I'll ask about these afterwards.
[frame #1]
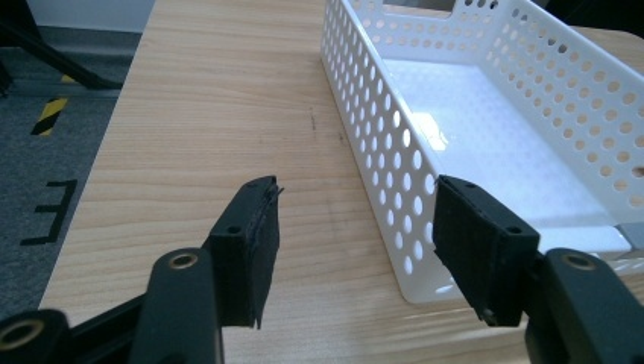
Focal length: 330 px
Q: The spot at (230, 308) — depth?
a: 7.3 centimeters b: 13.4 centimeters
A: a
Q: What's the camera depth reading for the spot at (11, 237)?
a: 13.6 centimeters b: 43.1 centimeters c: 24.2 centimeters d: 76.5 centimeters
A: d
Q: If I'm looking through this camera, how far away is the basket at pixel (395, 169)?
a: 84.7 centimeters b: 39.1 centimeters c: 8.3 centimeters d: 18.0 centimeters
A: d
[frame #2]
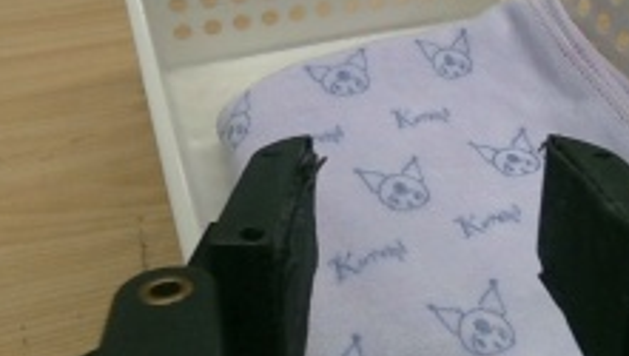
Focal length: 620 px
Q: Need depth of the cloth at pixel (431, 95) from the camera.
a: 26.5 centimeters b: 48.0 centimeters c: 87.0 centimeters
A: a
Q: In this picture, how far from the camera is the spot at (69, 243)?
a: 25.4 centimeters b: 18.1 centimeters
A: a
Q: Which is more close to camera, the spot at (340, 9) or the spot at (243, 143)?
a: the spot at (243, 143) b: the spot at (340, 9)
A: a
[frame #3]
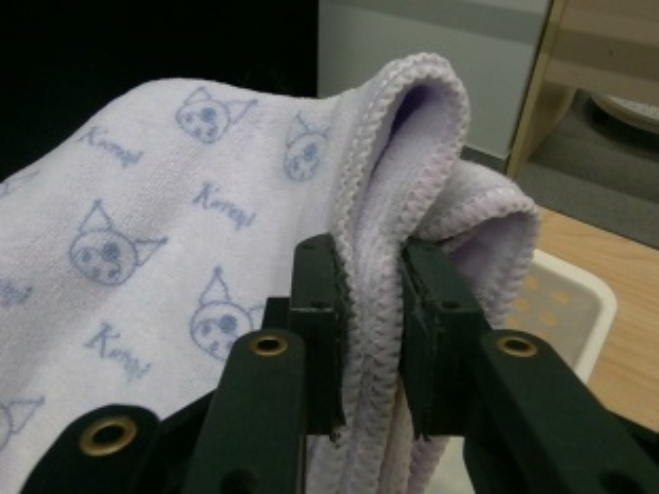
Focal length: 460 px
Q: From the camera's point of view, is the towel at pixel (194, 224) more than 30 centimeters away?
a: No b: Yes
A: a
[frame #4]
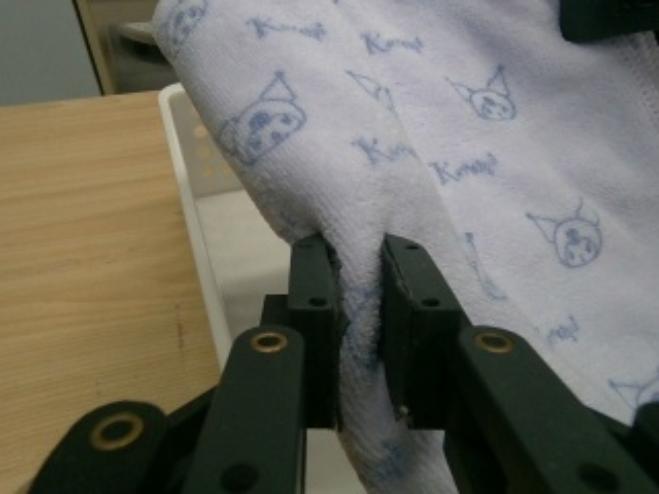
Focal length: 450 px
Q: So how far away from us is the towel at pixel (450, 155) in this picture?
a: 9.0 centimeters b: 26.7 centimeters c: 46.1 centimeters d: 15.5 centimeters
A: d
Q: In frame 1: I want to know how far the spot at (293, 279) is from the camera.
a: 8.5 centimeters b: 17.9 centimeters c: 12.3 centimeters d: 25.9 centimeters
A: b
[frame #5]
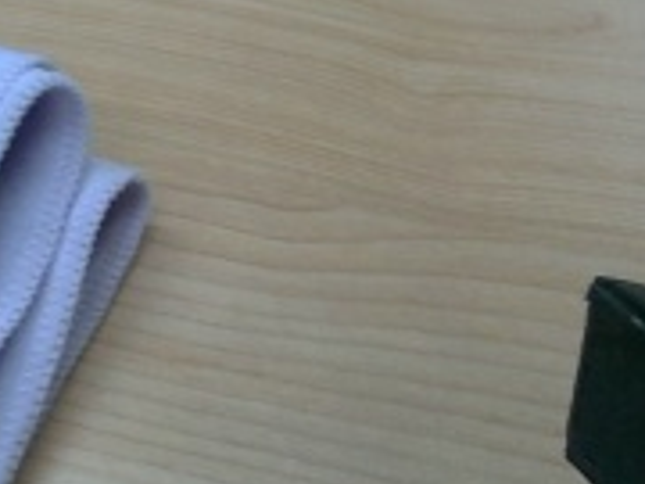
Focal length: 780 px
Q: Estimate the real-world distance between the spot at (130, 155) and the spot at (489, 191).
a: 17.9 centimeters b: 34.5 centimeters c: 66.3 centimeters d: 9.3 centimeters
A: d
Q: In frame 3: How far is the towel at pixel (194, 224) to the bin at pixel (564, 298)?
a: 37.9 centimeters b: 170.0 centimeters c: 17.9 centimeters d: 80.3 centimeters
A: c
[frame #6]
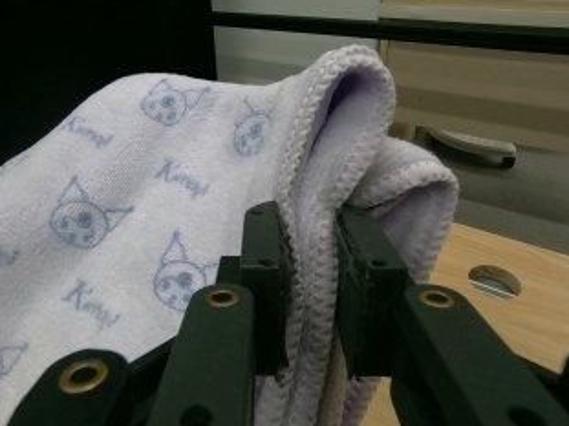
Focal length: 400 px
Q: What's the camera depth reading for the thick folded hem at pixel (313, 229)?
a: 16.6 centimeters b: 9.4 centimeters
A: b
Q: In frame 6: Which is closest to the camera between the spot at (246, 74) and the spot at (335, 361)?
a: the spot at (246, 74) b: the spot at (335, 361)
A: b
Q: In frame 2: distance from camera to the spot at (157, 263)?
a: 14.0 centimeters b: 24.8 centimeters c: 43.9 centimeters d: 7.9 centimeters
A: b
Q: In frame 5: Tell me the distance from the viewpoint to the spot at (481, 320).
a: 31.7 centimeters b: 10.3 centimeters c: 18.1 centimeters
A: c
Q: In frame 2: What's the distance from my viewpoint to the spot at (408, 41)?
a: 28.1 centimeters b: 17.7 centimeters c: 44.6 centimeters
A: a
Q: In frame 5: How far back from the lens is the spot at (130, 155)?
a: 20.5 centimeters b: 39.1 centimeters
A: a
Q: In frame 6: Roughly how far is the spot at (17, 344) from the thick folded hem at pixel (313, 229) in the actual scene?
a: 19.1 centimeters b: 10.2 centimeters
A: b
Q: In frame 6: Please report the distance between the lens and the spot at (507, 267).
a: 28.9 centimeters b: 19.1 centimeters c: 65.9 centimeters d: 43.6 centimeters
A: d
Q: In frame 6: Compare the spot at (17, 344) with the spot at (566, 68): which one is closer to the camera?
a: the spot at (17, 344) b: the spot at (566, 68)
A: a
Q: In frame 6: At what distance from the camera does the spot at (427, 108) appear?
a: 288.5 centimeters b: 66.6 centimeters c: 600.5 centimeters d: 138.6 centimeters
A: d
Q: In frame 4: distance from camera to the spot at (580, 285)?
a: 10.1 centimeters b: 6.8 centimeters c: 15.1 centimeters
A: c
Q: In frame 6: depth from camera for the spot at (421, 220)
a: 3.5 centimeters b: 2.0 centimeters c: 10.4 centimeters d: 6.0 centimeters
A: c
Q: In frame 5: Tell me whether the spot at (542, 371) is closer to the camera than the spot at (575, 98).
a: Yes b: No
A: a
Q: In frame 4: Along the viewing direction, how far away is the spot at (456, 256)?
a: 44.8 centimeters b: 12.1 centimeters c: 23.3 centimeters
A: b
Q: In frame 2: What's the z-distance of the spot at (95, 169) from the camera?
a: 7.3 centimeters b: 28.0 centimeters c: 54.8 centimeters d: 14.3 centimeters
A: b
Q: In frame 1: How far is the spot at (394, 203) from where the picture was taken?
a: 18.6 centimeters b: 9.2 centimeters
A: a
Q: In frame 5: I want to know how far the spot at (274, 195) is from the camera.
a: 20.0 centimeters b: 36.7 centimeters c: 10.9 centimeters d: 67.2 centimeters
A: a
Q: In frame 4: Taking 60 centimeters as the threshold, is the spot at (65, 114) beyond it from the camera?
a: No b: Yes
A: a
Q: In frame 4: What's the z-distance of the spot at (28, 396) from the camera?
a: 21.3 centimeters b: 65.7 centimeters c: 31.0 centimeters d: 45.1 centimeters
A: a
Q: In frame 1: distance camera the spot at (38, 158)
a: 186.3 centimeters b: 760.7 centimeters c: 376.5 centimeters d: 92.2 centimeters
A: d
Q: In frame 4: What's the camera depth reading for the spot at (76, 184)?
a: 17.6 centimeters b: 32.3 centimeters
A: b
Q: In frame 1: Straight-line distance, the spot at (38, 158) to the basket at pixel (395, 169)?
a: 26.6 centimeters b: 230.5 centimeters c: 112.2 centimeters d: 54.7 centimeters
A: c
